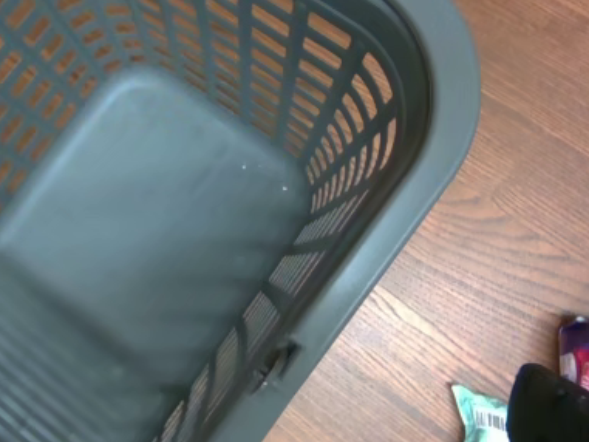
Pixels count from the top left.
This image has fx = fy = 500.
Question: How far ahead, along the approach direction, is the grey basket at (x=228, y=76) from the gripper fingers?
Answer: roughly 334 millimeters

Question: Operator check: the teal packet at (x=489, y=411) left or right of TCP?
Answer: right

